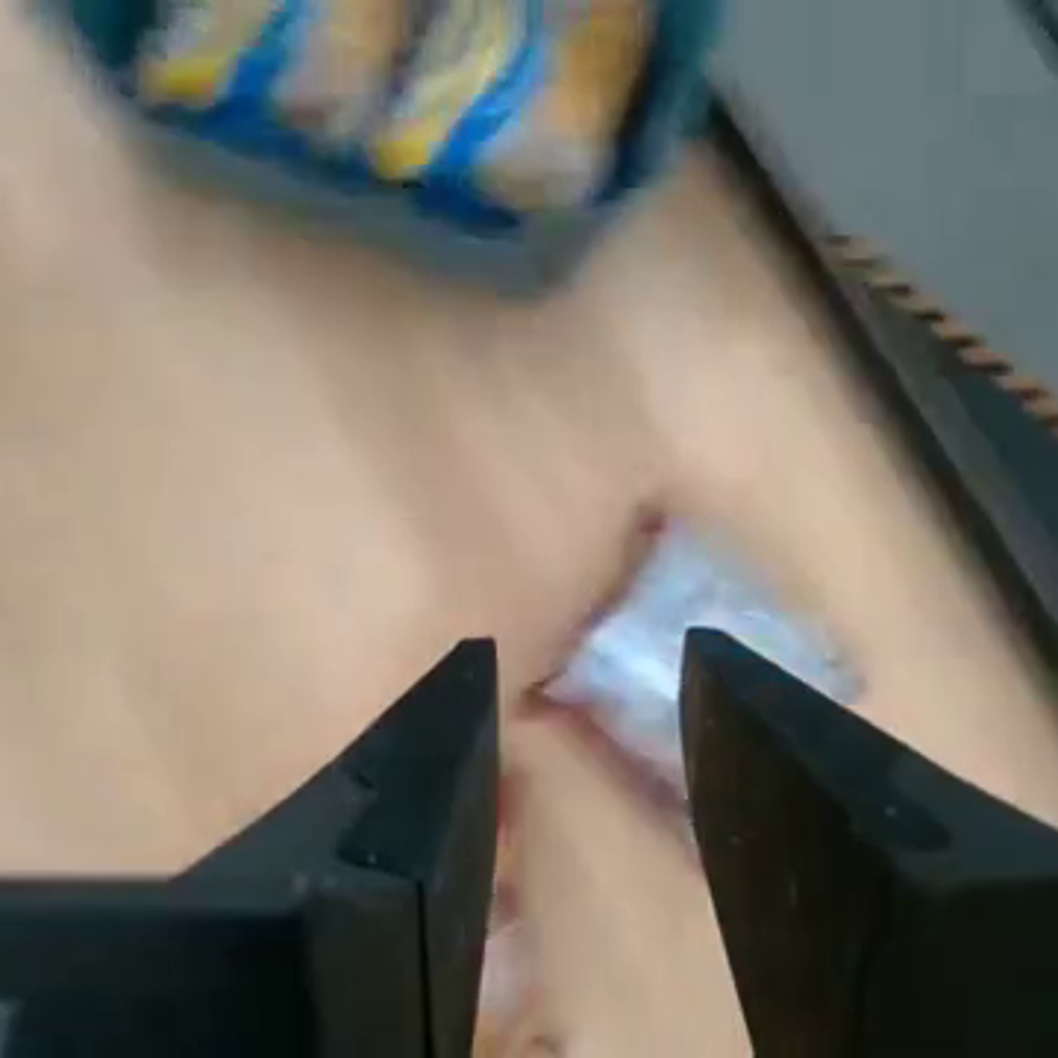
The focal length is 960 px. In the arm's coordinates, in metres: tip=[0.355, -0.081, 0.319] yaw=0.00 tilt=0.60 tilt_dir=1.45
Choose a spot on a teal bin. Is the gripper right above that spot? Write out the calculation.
Teal bin: pixel (486, 248)
Where the gripper would land: (459, 741)
Offset right in the picture: about 0.008 m
Offset up in the picture: about 0.224 m
Picture right, in the arm's axes = (cos(yaw), sin(yaw)) = (cos(0.00), sin(0.00)) = (1.000, 0.000)
Picture up, in the arm's axes = (-sin(yaw), cos(yaw)) = (0.000, 1.000)
Move = offset right * picture right + offset up * picture up = 0.008 * (1.000, 0.000) + 0.224 * (0.000, 1.000) = (0.008, 0.224) m
New position = tip + move = (0.355, -0.081) + (0.008, 0.224) = (0.363, 0.143) m
Length of the move = sqrt(0.008^2 + 0.224^2) = 0.224 m
Lined up (within 0.02 m)? 0.224 >= 0.02, so no
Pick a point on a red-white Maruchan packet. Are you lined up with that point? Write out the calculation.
Red-white Maruchan packet: pixel (689, 586)
Where the gripper would land: (459, 741)
Offset right in the picture: about 0.097 m
Offset up in the picture: about 0.066 m
Picture right, in the arm's axes = (cos(yaw), sin(yaw)) = (cos(0.00), sin(0.00)) = (1.000, 0.000)
Picture up, in the arm's axes = (-sin(yaw), cos(yaw)) = (0.000, 1.000)
Move = offset right * picture right + offset up * picture up = 0.097 * (1.000, 0.000) + 0.066 * (0.000, 1.000) = (0.097, 0.066) m
New position = tip + move = (0.355, -0.081) + (0.097, 0.066) = (0.452, -0.015) m
Length of the move = sqrt(0.097^2 + 0.066^2) = 0.117 m
Lined up (within 0.02 m)? 0.117 >= 0.02, so no
